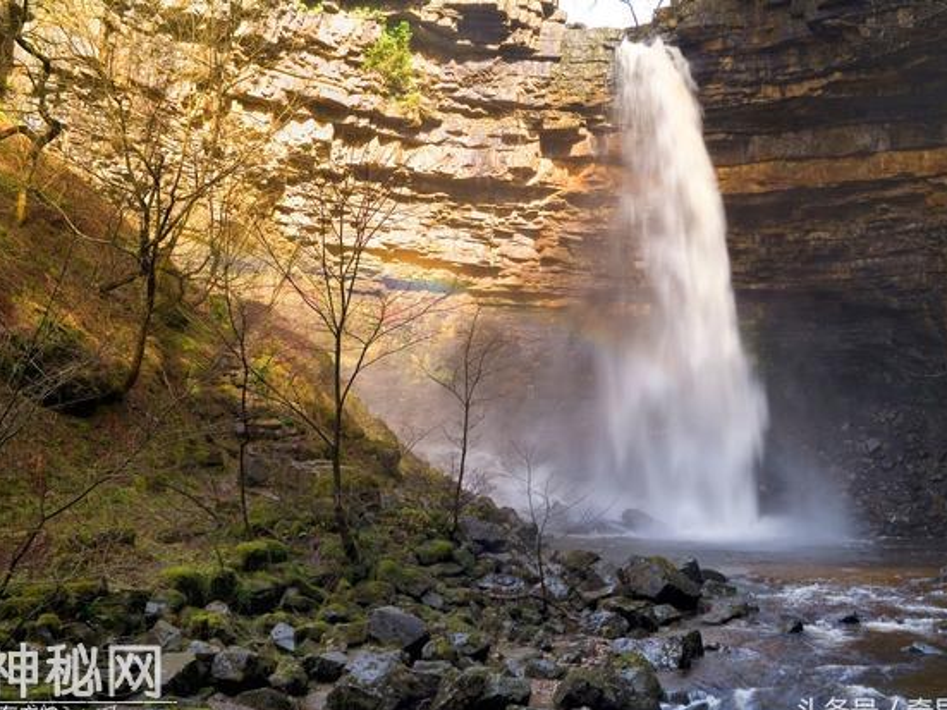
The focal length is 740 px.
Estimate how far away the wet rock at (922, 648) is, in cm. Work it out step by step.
Edges: (903, 648), (940, 651)
Actual size: about 36.0 cm
Size in pixels = sqrt((940 - 903)^2 + (651 - 648)^2) = 37 px
Distance from the camera = focal length * actual size / size in pixels = 740 * 36.0 / 37 = 720.0 cm
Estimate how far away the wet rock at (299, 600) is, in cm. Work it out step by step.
Edges: (285, 590), (316, 608)
Actual size: about 32.8 cm
Size in pixels = sqrt((316 - 285)^2 + (608 - 590)^2) = 36 px
Distance from the camera = focal length * actual size / size in pixels = 740 * 32.8 / 36 = 674.2 cm
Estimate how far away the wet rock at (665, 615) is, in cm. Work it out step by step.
Edges: (652, 613), (683, 613)
Actual size: about 34.5 cm
Size in pixels = 683 - 652 = 31 px
Distance from the camera = focal length * actual size / size in pixels = 740 * 34.5 / 31 = 823.5 cm
